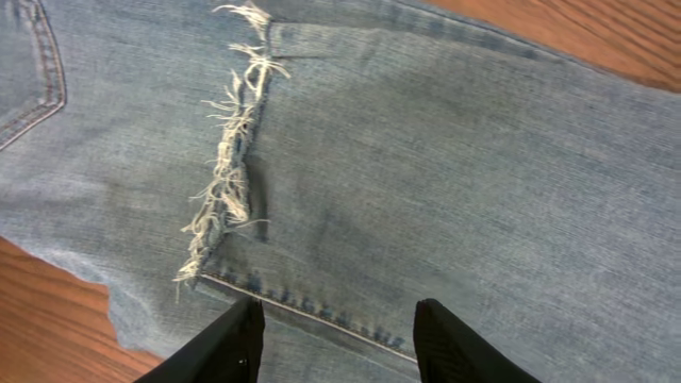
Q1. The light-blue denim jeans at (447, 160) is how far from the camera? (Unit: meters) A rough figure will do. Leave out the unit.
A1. 0.20

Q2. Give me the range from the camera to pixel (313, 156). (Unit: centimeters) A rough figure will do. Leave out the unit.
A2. 21

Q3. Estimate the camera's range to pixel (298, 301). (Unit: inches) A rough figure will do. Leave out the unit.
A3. 9

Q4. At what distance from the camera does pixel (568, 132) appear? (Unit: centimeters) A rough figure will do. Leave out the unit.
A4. 19

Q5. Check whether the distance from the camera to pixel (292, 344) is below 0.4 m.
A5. yes

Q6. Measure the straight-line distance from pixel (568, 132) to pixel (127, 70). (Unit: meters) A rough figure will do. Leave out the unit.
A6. 0.27

